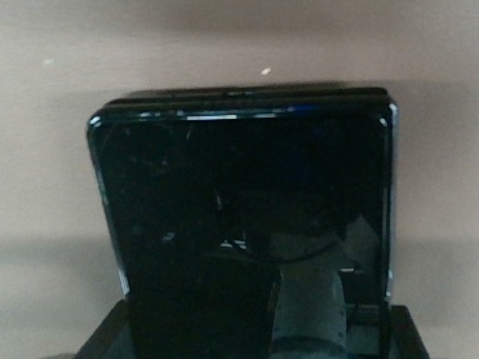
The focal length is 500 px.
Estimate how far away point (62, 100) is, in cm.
12.8
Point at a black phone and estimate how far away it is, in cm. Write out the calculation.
Pixel: (247, 196)
Edge pixels: (120, 269), (389, 265)
Size in the image = √((389 - 120)² + (269 - 265)²) = 269 px
Actual size ≈ 6.9 cm
Distance from the camera = focal length × actual size / size in the image = 500 × 6.9 / 269 = 12.8 cm
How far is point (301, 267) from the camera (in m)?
0.127
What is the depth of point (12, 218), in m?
0.144
